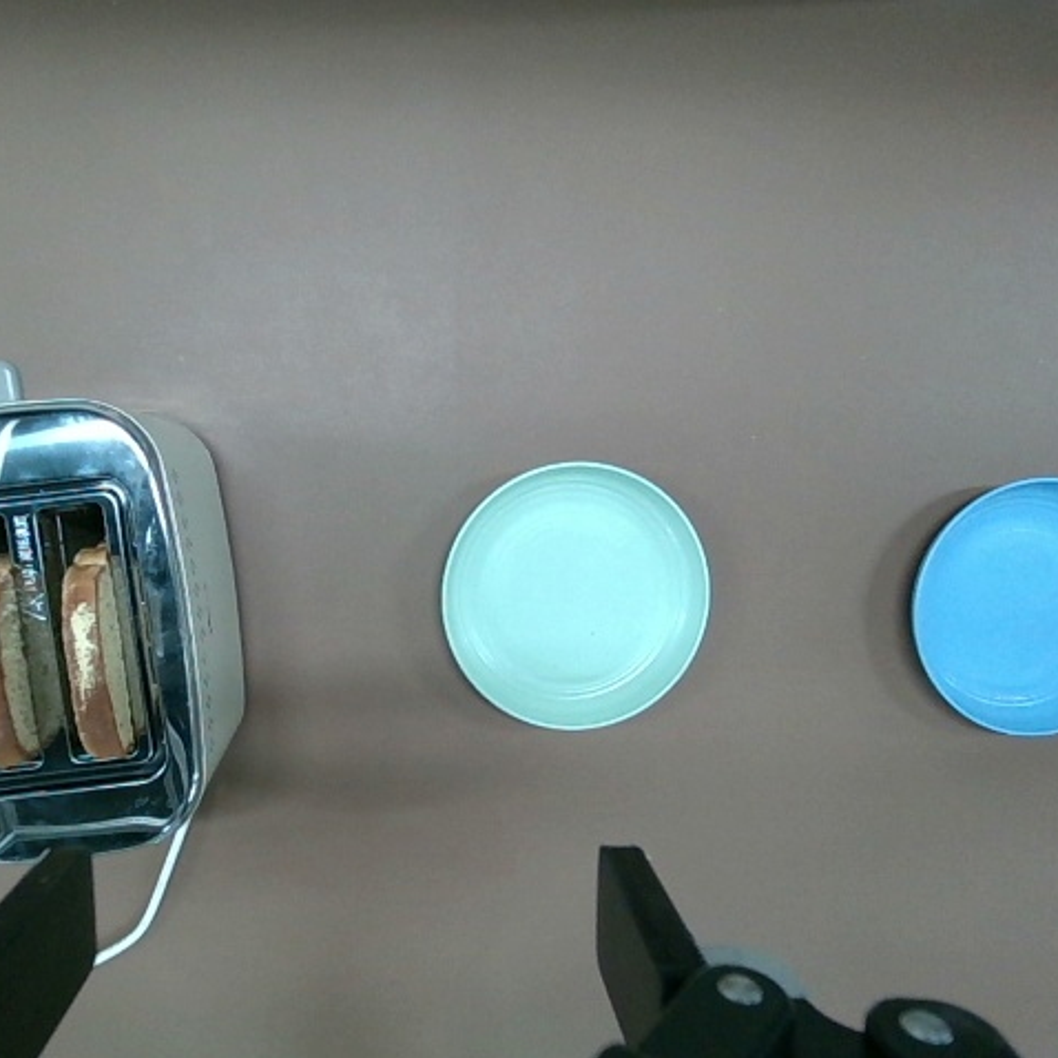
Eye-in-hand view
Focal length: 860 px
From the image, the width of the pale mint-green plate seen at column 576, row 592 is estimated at 20 centimetres.
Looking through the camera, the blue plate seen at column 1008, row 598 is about 66 centimetres away.
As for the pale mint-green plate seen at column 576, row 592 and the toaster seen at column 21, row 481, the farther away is the pale mint-green plate.
